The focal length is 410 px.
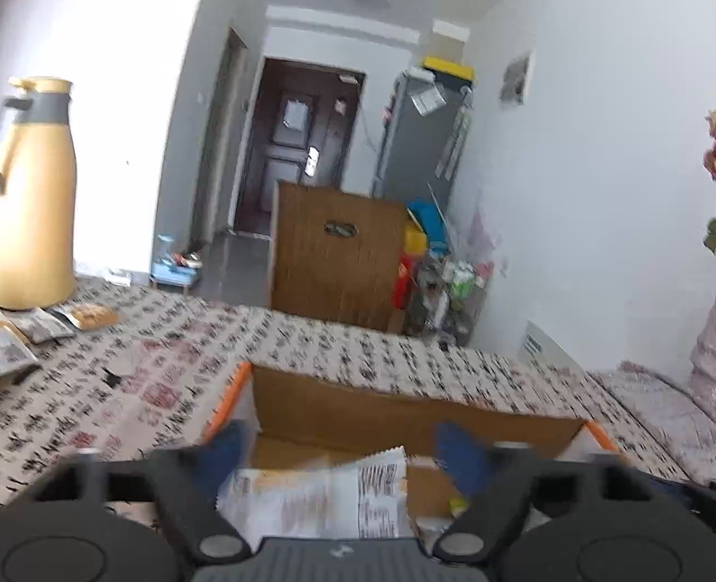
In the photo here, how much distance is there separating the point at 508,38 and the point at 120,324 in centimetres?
271.7

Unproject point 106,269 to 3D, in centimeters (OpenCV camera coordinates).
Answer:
(-169.2, -17.8, 241.0)

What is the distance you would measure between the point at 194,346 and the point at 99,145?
8.273 ft

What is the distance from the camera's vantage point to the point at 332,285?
1.14m

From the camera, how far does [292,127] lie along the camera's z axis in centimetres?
432.8

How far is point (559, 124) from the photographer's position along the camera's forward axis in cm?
150.9

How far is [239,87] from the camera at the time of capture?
357.5 centimetres

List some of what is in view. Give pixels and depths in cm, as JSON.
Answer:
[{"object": "yellow thermos jug", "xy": [31, 192], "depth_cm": 38.1}, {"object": "white snack packet", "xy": [318, 498], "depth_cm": 19.7}]

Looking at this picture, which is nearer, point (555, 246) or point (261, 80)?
point (555, 246)

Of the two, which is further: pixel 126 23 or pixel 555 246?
pixel 126 23

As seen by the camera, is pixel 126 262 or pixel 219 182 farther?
pixel 219 182

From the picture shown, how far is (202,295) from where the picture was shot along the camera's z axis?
2.57m

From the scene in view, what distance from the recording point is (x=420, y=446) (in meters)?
0.34

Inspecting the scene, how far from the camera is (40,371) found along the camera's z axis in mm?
315

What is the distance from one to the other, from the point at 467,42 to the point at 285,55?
2025 mm

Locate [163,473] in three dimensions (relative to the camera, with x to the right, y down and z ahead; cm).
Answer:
(-4.2, 3.9, 7.6)

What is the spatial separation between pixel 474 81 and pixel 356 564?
3291mm

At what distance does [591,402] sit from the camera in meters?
0.55
